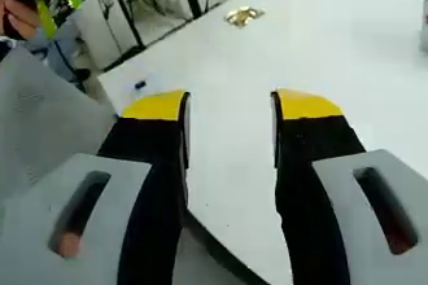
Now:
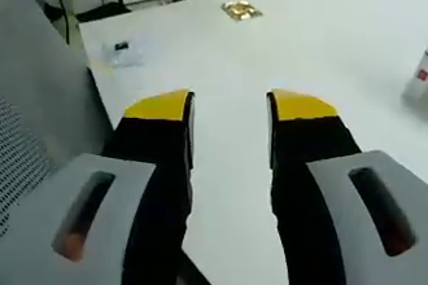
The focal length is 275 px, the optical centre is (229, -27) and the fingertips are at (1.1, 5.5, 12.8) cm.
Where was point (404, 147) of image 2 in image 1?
out of view
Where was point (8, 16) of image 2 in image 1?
[27, 89]
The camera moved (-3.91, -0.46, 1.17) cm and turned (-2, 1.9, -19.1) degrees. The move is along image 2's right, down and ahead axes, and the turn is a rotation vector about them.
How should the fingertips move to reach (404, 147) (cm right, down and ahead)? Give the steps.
Same point in image 1: out of view, so can't triangulate
Depth by eye ~ 22.8 cm
Right of the camera ~ 20.8 cm
Down from the camera ~ 20.7 cm
Offset = (right, down, depth) - fingertips = (20.8, 20.7, 22.8) - (1.1, 5.5, 12.8) = (19.7, 15.2, 10.0) cm
Between the fingers? no
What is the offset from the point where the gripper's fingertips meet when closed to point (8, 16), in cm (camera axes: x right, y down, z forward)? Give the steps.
Same point in image 1: (27, 89)
Lens distortion: too large to triangulate
Depth by eye ~ 21.3 cm
Right of the camera ~ -22.8 cm
Down from the camera ~ 4.4 cm
Offset = (right, down, depth) - fingertips = (-22.8, 4.4, 21.3) - (1.1, 5.5, 12.8) = (-23.9, -1.1, 8.5) cm
Between the fingers? no
